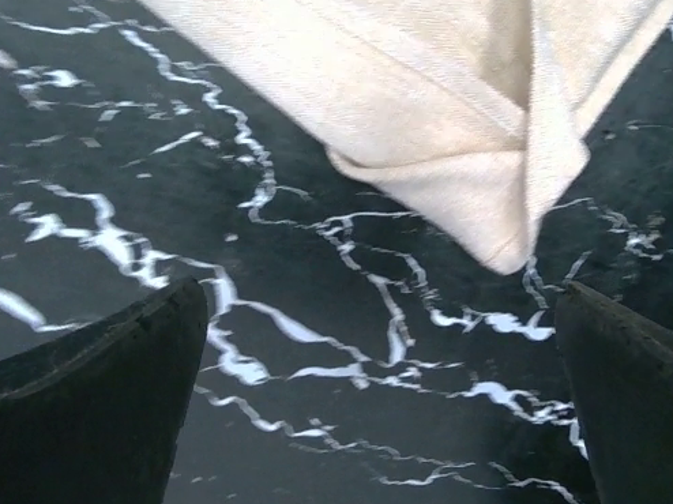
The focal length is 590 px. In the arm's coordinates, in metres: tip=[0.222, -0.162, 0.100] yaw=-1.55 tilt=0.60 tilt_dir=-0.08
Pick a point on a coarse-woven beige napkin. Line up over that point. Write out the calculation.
Coarse-woven beige napkin: at (440, 17)
Spot straight below the gripper: (367, 204)
Error right in the image ≈ 0.025 m
Error up in the image ≈ 0.069 m
Image right, in the arm's axes = (cos(yaw), sin(yaw)) = (cos(-1.55), sin(-1.55)) = (0.021, -1.000)
Image up, in the arm's axes = (-sin(yaw), cos(yaw)) = (1.000, 0.021)
Move = error right × image right + error up × image up = 0.025 × (0.021, -1.000) + 0.069 × (1.000, 0.021) = (0.070, -0.024) m
Goal = tip + move = (0.222, -0.162) + (0.070, -0.024) = (0.292, -0.186) m
Distance to move = √(0.070² + (-0.024)²) = 0.074 m
Already lined up (within 0.02 m)? 0.074 ≥ 0.02, so no
